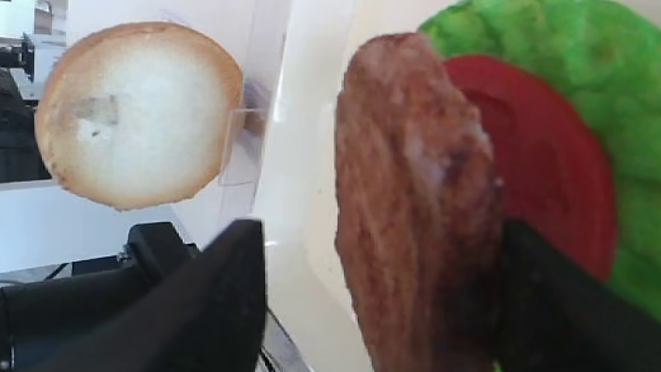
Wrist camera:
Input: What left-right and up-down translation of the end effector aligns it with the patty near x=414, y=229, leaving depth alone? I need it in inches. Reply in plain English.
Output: Jog 0.3 inches right and 0.4 inches up.
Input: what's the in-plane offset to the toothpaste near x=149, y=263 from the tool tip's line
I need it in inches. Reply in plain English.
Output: No toothpaste in view, so I can't say.
